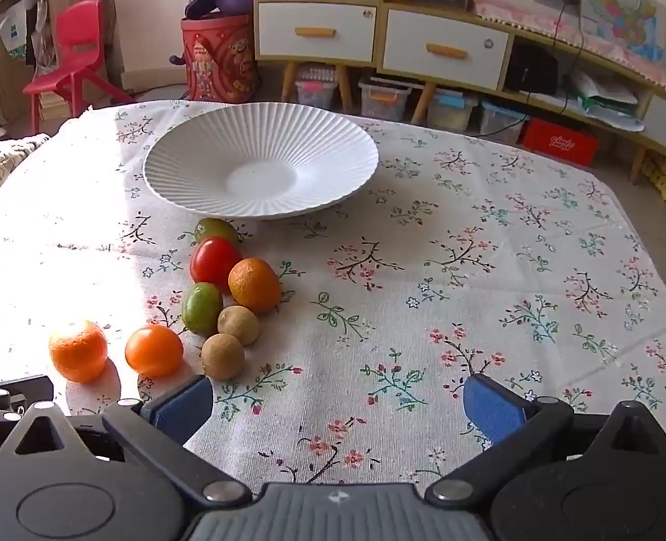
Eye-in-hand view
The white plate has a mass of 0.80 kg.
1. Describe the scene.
A robot gripper faces a table covered with a white floral cloth, holding a ridged white plate and a group of round red, orange, green and brown items. Behind the table are a red chair, a red patterned bin and a wooden cabinet with white drawers. Plastic boxes sit underneath the cabinet.
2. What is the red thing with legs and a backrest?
It is a small red chair.
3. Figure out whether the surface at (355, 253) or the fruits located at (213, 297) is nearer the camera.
fruits located at (213, 297)
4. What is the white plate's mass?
The white plate's mass is 0.80 kg.
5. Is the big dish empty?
Yes, it's empty.
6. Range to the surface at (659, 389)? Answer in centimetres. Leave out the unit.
21.6
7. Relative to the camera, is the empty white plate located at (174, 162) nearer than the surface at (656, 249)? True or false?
true
